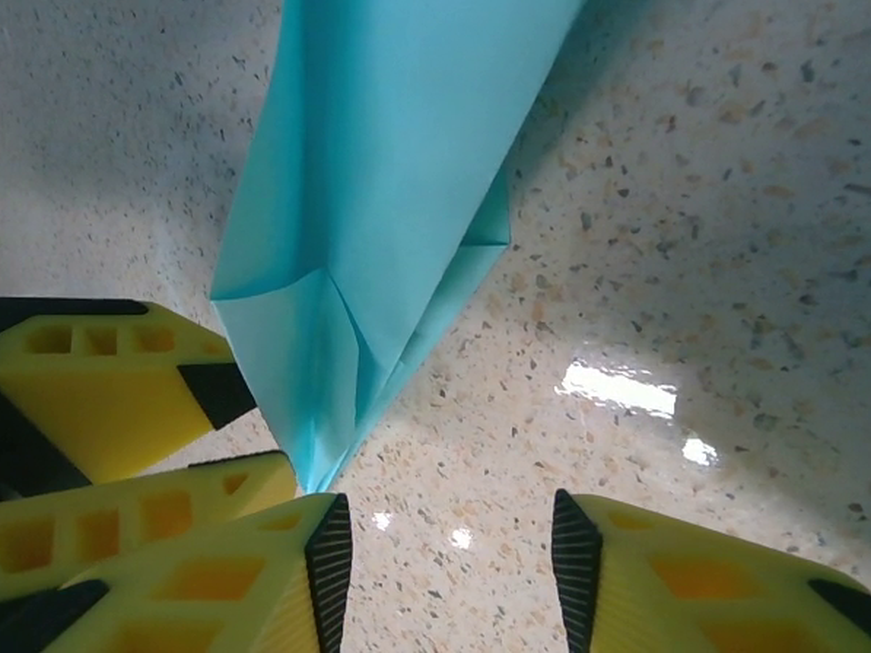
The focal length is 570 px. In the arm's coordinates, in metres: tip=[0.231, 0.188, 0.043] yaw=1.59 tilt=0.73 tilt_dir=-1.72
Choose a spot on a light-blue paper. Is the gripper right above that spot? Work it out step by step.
Light-blue paper: pixel (336, 333)
Where the gripper would land: (571, 427)
Gap right in the picture ≈ -0.062 m
Gap up in the picture ≈ 0.009 m
Picture right, in the arm's axes = (cos(yaw), sin(yaw)) = (cos(1.59), sin(1.59)) = (-0.019, 1.000)
Picture up, in the arm's axes = (-sin(yaw), cos(yaw)) = (-1.000, -0.019)
Move = gap right * picture right + gap up * picture up = -0.062 * (-0.019, 1.000) + 0.009 * (-1.000, -0.019) = (-0.008, -0.062) m
Goal = tip + move = (0.231, 0.188) + (-0.008, -0.062) = (0.223, 0.126) m
Distance to move = sqrt((-0.008)^2 + (-0.062)^2) = 0.063 m
Lined up (within 0.02 m)? 0.063 >= 0.02, so no
